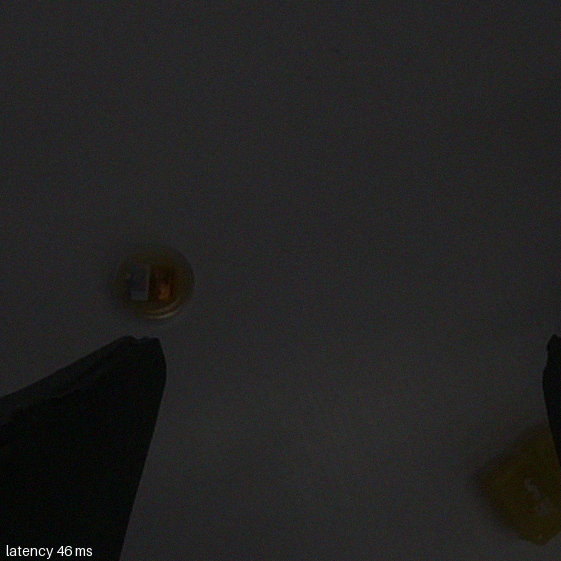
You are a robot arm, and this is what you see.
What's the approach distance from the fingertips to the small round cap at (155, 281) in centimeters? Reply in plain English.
The small round cap at (155, 281): 12.0 centimeters.
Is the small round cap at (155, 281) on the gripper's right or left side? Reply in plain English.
I'd say left.
